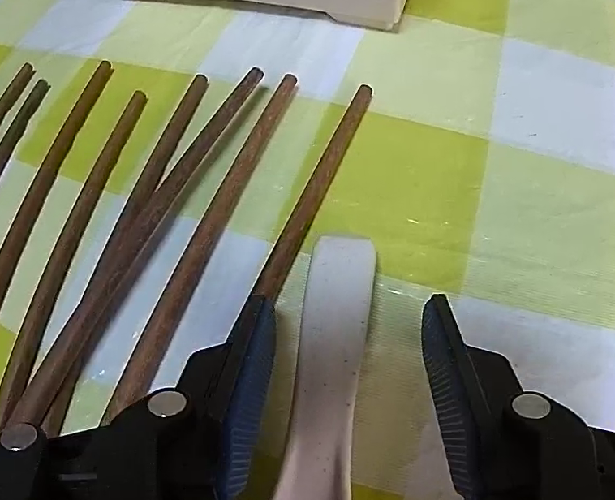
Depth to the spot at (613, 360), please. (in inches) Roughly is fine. Roughly 5 in.
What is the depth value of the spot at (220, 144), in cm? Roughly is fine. It's about 17 cm away.
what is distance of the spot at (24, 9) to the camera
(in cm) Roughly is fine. About 22 cm.
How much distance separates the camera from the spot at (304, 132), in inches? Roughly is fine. Roughly 7 in.
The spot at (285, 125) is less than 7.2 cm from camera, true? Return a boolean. False
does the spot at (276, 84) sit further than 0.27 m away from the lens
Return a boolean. False
